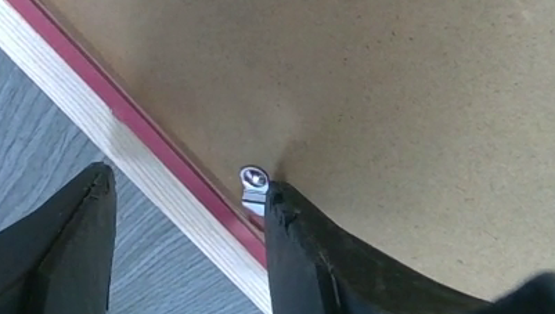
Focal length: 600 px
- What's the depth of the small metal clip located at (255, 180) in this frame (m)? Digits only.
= 0.147
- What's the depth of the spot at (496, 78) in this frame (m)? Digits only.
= 0.111
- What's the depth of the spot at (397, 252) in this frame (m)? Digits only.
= 0.149
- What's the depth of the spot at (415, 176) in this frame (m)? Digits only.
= 0.132
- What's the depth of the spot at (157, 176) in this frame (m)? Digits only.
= 0.145
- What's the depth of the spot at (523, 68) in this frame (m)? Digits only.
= 0.108
